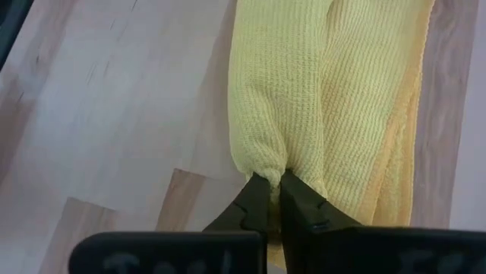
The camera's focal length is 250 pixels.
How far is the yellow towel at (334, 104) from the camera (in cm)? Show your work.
Physical span ≈ 8.5 cm
Edge pixels: (228, 93), (416, 114)
Span in pixels = √((416 - 228)² + (114 - 93)²) = 189 px
Distance from the camera = focal length · physical span / span in pixels = 250 · 8.5 / 189 = 11.2 cm
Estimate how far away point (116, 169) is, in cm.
10.9
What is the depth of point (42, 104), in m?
0.11
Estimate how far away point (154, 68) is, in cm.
11.5
